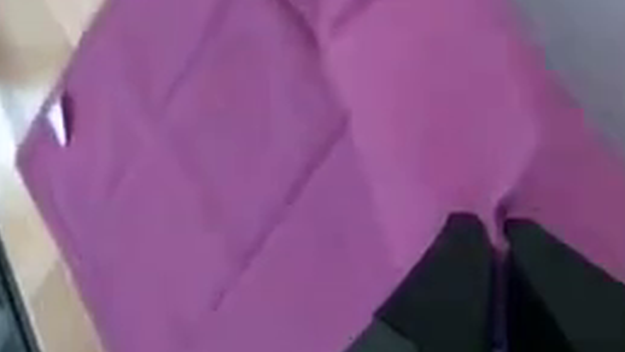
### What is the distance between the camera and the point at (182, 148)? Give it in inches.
17.6 in.

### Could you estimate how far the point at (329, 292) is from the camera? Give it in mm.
358 mm.

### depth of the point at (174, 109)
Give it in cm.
45.6 cm.

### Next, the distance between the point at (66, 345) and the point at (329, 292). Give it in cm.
21.9 cm.

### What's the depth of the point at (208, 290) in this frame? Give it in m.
0.416 m.

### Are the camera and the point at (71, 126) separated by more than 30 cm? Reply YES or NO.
YES.

